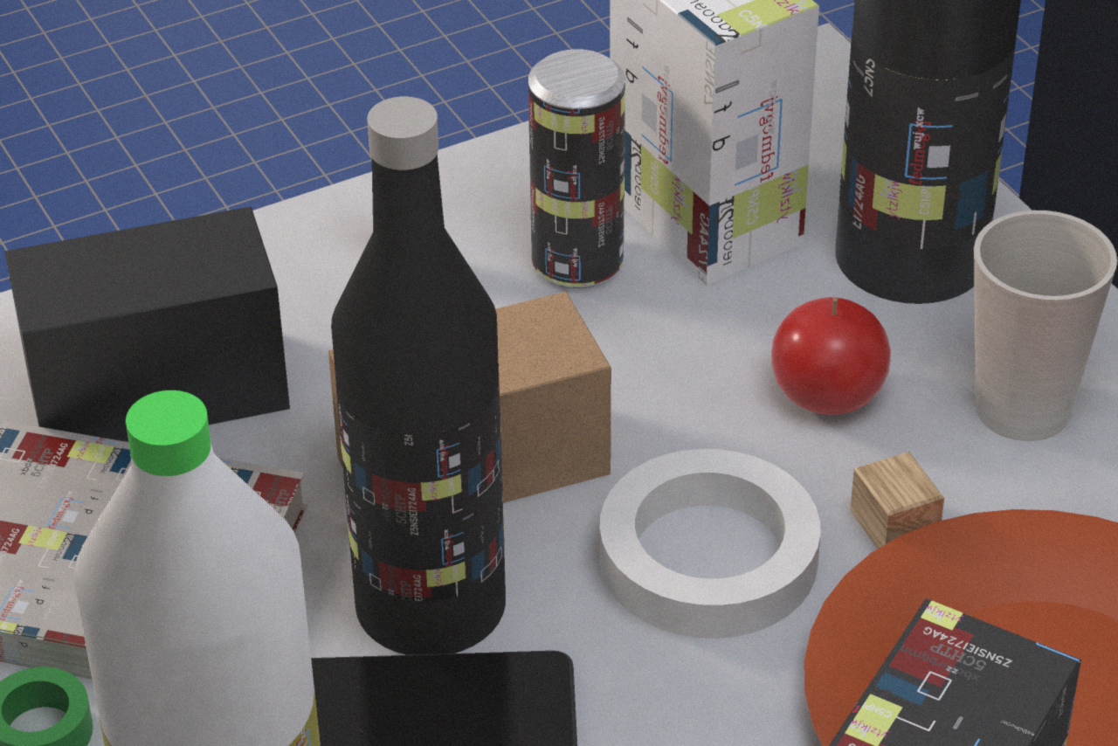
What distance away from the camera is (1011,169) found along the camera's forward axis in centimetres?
290.9

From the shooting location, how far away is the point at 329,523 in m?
1.395

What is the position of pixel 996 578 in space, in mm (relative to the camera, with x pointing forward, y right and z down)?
(1350, 220, 103)

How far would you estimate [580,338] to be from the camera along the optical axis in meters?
1.385

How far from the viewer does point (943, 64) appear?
1.412 metres

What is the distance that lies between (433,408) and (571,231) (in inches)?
12.15

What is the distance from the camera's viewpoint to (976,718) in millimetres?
1014

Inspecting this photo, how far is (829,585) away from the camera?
1359 millimetres

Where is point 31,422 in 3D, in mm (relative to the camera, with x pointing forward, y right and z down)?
(1455, -286, 27)

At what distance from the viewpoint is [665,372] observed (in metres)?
1.480

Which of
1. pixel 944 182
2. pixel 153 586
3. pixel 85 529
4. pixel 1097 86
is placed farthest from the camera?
pixel 1097 86

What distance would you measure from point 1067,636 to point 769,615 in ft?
0.482

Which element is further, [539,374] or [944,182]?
[944,182]

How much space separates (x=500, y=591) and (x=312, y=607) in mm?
98

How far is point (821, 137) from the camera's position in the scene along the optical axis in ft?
5.380

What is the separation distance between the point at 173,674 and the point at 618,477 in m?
0.435

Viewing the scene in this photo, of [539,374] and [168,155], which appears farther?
[168,155]

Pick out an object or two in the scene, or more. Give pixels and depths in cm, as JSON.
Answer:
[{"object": "can", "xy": [576, 167], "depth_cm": 147.2}, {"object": "box", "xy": [150, 322], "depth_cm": 139.4}]
